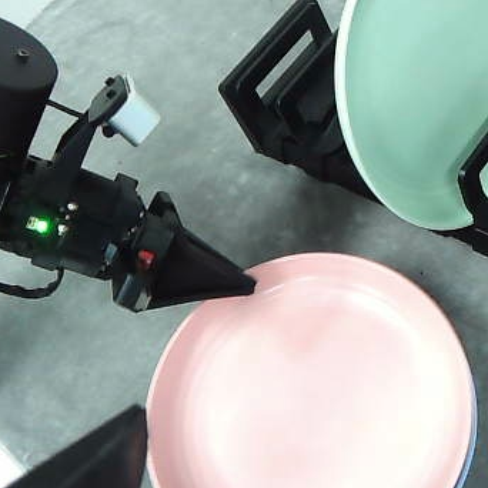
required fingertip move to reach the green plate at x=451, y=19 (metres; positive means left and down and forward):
-0.09, -0.07, +0.34
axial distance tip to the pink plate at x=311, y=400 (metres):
0.26
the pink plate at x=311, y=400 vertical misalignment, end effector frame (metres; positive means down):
+0.16
